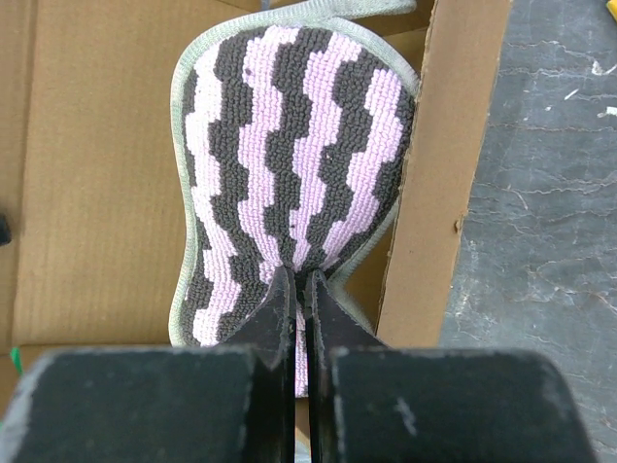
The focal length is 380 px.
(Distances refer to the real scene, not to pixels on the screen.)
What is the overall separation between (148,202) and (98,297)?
0.158 feet

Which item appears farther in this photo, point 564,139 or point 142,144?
point 564,139

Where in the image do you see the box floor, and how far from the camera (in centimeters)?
(95, 173), 16.4 centimeters

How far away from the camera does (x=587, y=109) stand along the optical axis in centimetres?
21.0

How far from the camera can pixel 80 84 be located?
158mm

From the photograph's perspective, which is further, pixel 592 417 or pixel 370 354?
pixel 592 417

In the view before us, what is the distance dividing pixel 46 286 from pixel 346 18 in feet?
0.53

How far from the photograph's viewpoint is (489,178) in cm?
22.4

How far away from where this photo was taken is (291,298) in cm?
11.3

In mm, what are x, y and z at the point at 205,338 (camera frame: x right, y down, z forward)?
(-40, 42, 148)

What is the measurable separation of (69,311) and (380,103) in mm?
158

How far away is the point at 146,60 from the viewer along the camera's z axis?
0.17 m

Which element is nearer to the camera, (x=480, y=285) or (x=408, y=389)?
(x=408, y=389)

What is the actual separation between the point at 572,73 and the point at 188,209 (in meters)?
0.22

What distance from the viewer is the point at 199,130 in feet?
0.41

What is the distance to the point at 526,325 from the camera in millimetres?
221

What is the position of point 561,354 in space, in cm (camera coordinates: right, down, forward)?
(14.6, 7.1, 21.7)

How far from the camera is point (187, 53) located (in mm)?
118
